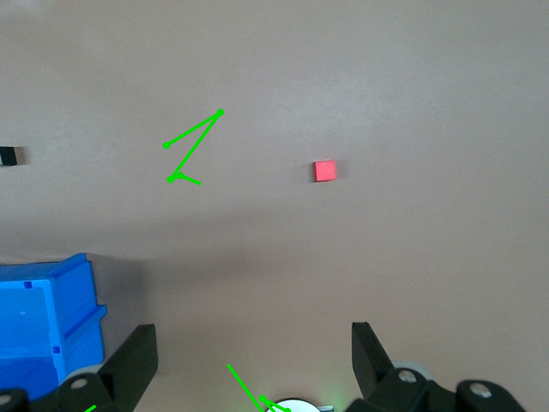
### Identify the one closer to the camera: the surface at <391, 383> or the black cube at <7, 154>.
the surface at <391, 383>

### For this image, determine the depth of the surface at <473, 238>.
approximately 66 centimetres

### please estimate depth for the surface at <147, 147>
approximately 64 centimetres

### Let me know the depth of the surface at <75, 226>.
approximately 67 centimetres

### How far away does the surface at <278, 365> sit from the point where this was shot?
approximately 71 centimetres

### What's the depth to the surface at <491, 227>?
approximately 66 centimetres

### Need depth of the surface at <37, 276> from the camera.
approximately 55 centimetres

